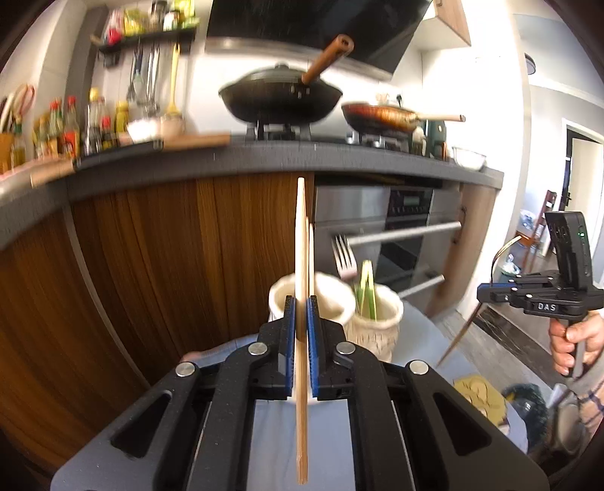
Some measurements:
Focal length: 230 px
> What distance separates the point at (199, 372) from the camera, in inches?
Approximately 2.6 in.
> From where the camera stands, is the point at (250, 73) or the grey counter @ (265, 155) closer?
The nearer one is the grey counter @ (265, 155).
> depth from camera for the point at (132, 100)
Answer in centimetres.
Roughly 54.3 cm from the viewpoint.
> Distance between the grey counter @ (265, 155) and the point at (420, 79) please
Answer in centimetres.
It's about 137.8 cm.
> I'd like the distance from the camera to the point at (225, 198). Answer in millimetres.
373 mm or so.
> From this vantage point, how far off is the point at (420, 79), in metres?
Close to 1.010 m.
